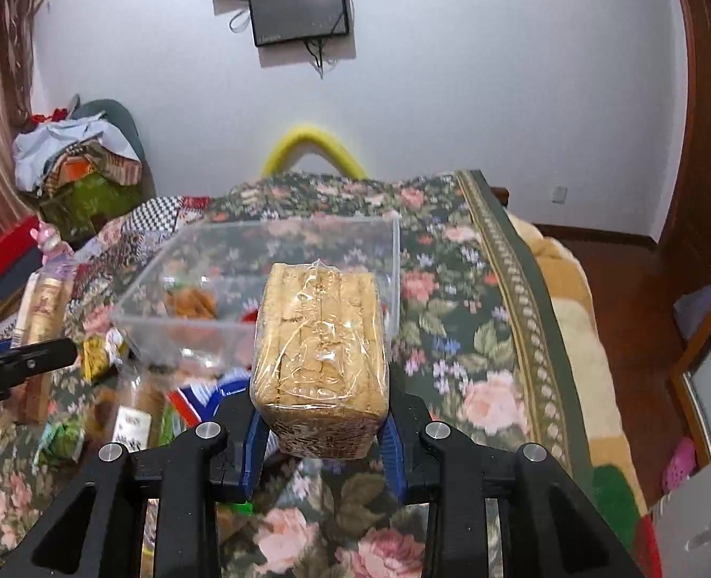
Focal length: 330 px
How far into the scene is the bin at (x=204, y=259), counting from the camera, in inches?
Around 15.2 inches.
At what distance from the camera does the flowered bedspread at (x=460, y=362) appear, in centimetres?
About 26.8 centimetres.
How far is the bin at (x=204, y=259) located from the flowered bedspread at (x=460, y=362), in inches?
12.7 inches
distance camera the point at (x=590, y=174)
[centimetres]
132.0 centimetres from the camera.
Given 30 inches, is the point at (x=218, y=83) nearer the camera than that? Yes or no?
No.
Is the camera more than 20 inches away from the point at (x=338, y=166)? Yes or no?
Yes.
